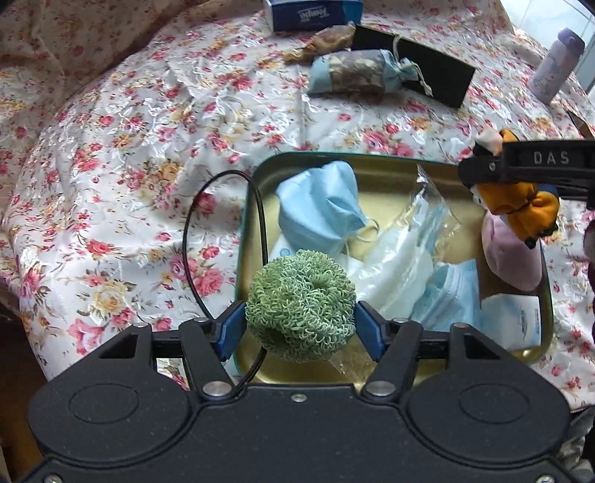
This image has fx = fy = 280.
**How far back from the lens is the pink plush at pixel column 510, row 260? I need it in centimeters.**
19.6cm

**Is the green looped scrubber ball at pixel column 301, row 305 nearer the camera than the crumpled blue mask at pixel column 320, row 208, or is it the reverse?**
the green looped scrubber ball

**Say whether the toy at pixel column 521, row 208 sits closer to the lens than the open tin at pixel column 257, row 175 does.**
yes

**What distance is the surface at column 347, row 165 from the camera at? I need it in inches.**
9.1in

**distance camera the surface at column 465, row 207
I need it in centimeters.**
25.2cm

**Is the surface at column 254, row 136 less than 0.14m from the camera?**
no

